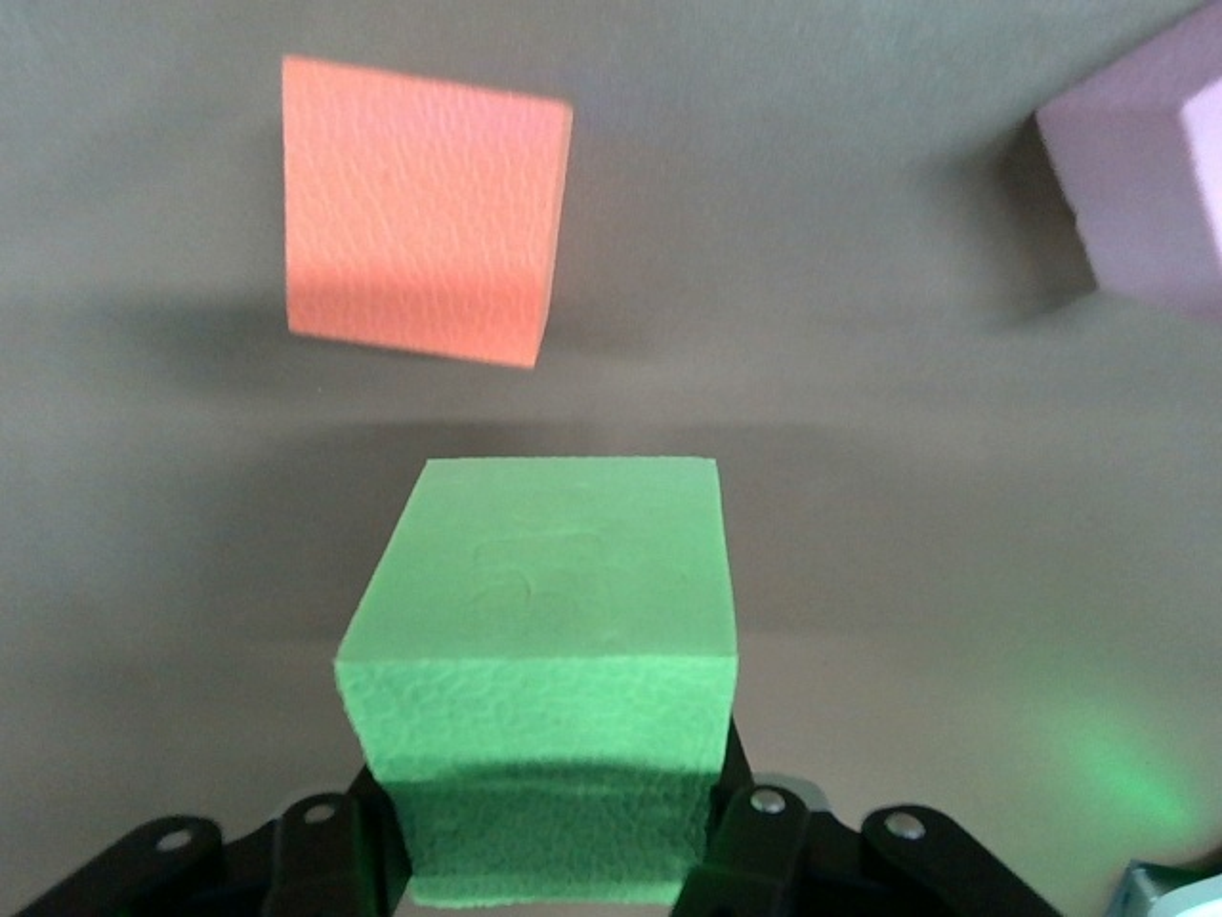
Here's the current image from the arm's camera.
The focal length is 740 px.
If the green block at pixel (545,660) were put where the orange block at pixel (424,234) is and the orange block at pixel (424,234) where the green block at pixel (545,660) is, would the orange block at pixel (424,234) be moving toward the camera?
Yes.
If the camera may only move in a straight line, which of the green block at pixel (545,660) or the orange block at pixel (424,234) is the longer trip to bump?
The orange block.
